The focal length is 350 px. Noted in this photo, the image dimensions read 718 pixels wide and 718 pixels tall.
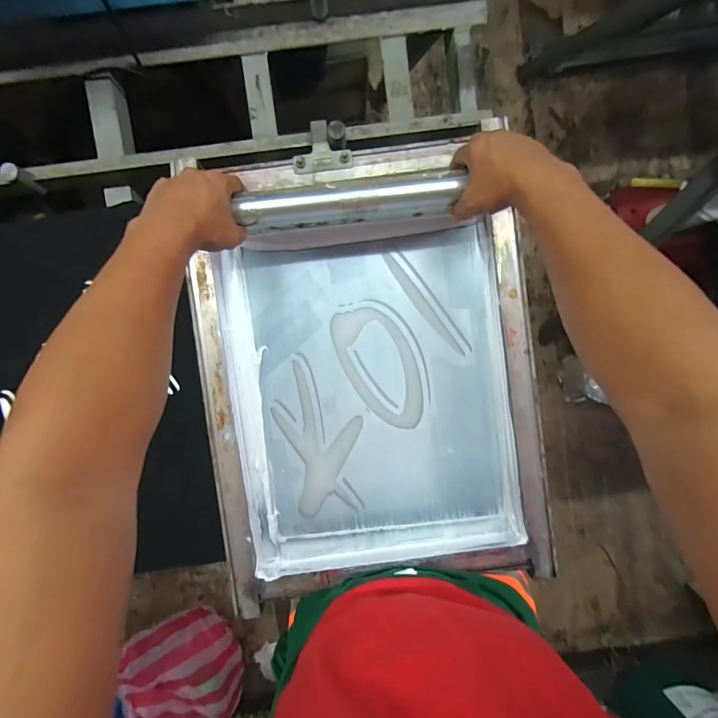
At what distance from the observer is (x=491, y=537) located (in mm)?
541

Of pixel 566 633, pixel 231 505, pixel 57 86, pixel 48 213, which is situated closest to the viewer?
pixel 231 505

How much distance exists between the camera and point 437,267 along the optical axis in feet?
1.75

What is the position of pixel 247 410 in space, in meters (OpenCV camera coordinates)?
(-0.172, 0.079, 0.538)

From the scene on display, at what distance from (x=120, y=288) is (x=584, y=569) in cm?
186.7

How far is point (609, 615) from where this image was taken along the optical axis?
4.750 feet

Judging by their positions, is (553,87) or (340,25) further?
(553,87)

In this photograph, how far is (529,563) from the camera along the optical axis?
527mm

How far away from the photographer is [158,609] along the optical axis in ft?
4.55

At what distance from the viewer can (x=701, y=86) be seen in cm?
115.4

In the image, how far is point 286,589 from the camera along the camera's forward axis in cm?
52.5

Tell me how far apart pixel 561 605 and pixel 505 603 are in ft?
4.55

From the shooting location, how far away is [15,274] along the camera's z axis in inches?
23.46

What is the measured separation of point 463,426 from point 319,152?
455mm

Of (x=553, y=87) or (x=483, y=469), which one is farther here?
(x=553, y=87)

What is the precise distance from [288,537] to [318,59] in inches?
42.55

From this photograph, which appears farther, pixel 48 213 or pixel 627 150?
pixel 627 150

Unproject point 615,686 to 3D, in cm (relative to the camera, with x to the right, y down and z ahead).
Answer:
(102.3, 130.7, 139.7)

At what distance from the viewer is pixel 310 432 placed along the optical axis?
21.28 inches

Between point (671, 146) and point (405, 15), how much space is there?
1.39 metres

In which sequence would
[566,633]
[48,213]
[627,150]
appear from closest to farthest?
[48,213] < [627,150] < [566,633]

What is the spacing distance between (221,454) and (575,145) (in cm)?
151.8

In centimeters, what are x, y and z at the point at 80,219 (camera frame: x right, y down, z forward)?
(-47.4, -23.7, 59.4)
